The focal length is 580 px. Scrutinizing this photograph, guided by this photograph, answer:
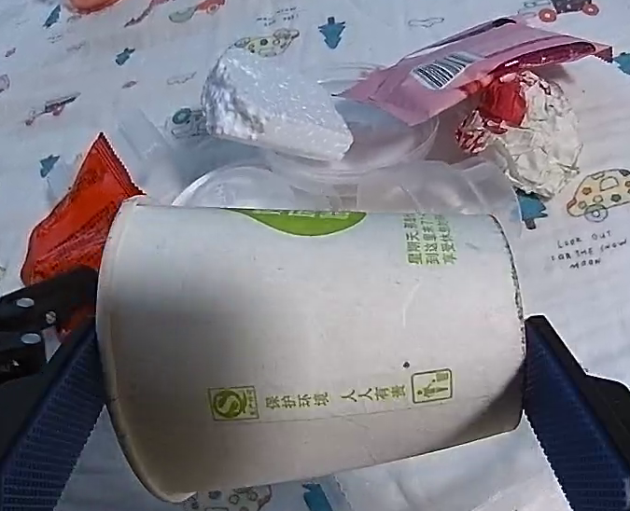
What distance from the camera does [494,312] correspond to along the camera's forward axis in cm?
11.3

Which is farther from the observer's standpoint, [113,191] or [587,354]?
[113,191]

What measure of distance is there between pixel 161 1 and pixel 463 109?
305 millimetres

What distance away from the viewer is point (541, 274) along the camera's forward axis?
237 mm

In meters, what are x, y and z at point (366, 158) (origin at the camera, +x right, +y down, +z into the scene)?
(0.025, -0.047, 0.273)

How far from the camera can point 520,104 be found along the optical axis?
227mm

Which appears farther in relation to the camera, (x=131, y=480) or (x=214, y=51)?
(x=214, y=51)

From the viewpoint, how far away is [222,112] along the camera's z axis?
0.782 ft

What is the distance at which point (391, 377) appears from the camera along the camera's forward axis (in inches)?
4.25

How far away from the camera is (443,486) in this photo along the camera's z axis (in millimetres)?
202

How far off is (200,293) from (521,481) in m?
0.154

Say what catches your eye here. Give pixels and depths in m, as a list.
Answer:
- white paper cup (311, 339): 0.106 m

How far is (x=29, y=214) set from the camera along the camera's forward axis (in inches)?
13.52

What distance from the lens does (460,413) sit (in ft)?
0.368

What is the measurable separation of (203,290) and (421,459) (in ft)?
0.468

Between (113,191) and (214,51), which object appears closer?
(113,191)

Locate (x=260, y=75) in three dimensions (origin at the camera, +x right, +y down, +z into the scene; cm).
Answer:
(-2.5, -8.3, 25.8)

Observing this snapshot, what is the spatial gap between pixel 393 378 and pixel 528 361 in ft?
0.098
